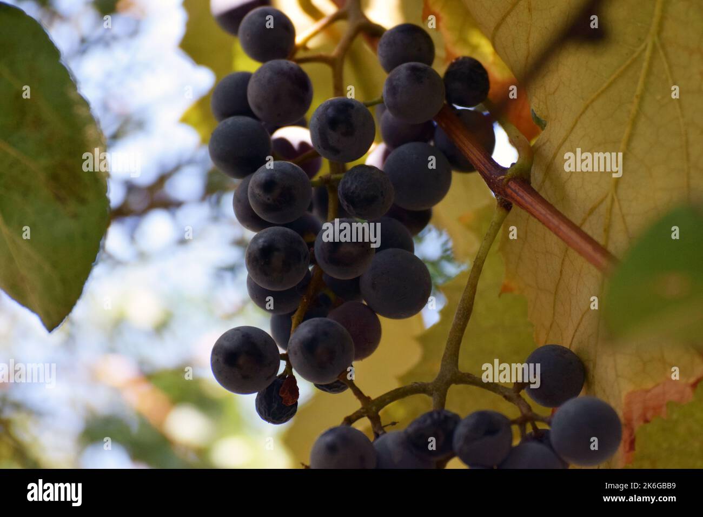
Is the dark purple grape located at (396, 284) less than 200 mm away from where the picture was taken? no
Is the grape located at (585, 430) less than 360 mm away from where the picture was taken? yes
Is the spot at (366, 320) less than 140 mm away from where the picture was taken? no
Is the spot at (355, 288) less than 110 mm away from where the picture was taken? no
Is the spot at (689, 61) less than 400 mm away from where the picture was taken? yes
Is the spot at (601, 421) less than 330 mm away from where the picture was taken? yes
